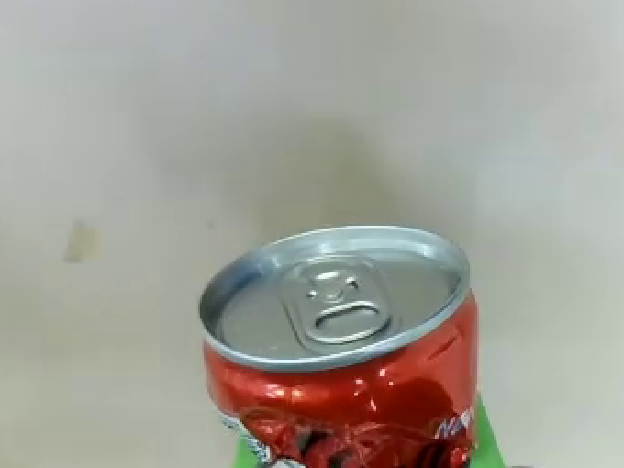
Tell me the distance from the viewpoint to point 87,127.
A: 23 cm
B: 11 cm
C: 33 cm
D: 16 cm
D: 16 cm

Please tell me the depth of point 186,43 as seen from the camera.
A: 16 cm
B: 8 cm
A: 16 cm

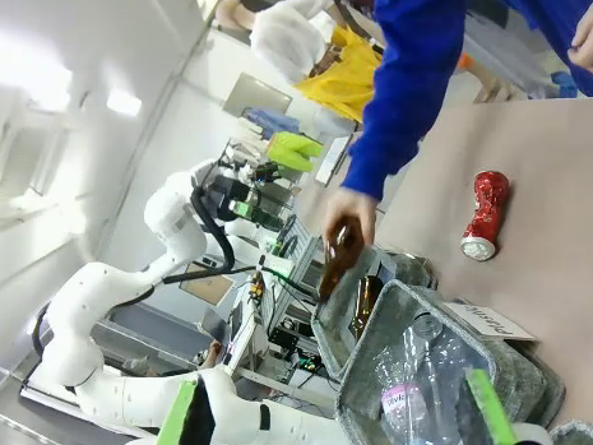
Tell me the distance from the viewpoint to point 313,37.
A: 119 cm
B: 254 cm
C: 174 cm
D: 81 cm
B: 254 cm

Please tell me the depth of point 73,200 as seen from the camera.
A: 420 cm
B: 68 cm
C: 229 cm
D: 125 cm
A: 420 cm

